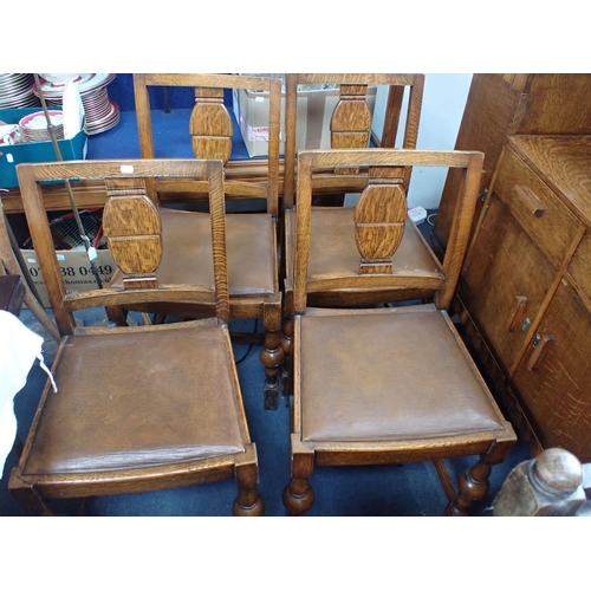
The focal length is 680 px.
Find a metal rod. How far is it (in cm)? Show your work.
Location: (69, 187)
Endpoints: (33, 76), (99, 288)
Size in the image = sqrt((99 - 33)^2 + (288 - 76)^2) = 222 px
True size ≈ 57.9 cm
Depth = focal length * true size / size in the image = 680 * 57.9 / 222 = 177.4 cm
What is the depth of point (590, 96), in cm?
162.2
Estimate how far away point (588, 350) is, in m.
1.439
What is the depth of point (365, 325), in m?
1.527
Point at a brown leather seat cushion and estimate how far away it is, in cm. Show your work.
Location: (137, 402)
Endpoints: (38, 428), (229, 378)
Size in the image = sqrt((229 - 38)^2 + (428 - 378)^2) = 197 px
True size ≈ 39.4 cm
Depth = focal length * true size / size in the image = 680 * 39.4 / 197 = 136.0 cm
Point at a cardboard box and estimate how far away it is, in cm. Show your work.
Location: (306, 117)
Endpoints: (238, 123), (374, 106)
Size in the image = sqrt((374 - 238)^2 + (123 - 106)^2) = 137 px
True size ≈ 40.5 cm
Depth = focal length * true size / size in the image = 680 * 40.5 / 137 = 201.0 cm
